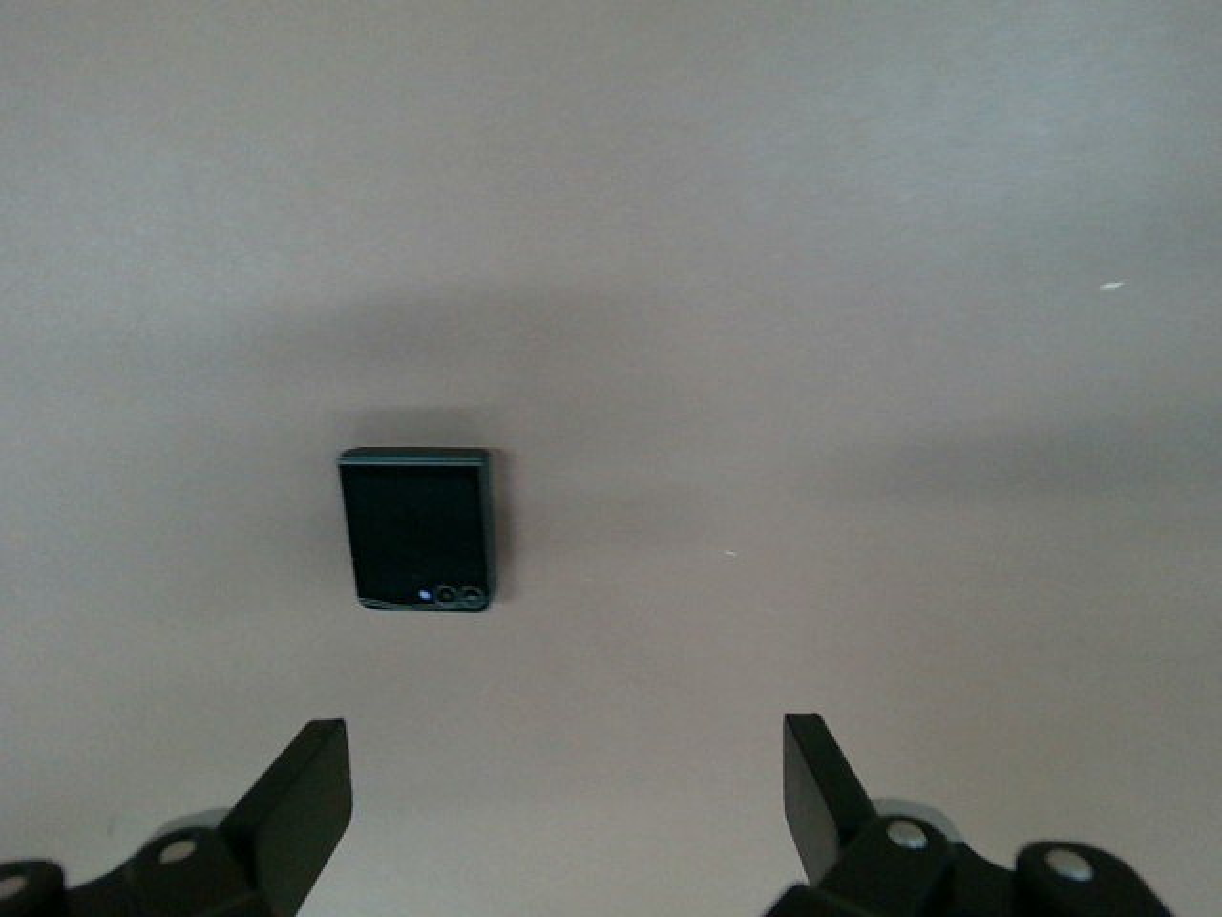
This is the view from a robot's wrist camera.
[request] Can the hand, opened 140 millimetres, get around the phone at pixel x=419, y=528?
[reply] yes
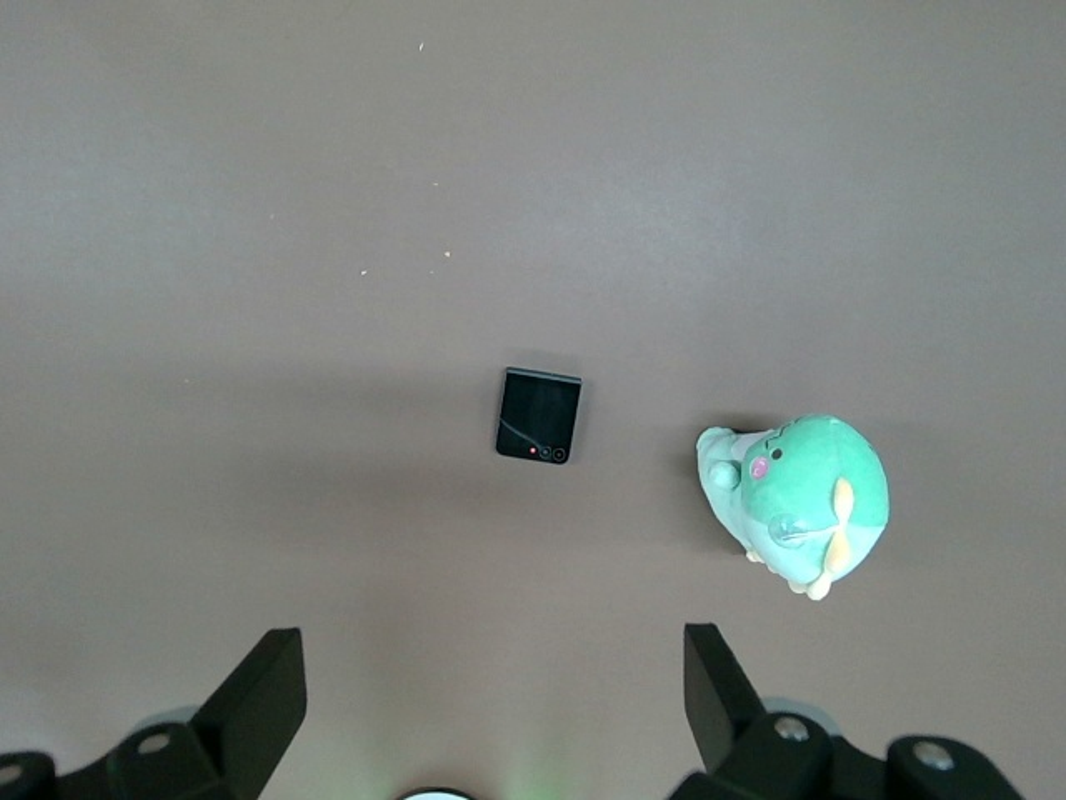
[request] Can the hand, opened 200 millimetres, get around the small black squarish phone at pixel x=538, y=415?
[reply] yes
